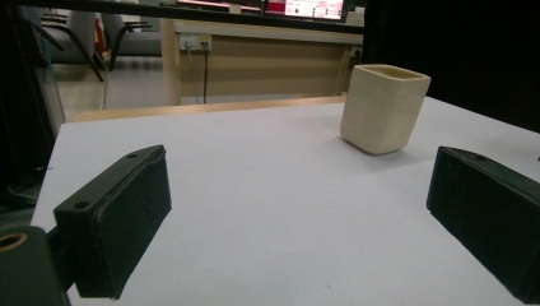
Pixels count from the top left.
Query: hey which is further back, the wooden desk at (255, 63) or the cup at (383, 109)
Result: The wooden desk
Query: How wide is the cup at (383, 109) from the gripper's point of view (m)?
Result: 0.099 m
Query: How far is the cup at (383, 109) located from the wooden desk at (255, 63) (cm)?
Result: 149.2 cm
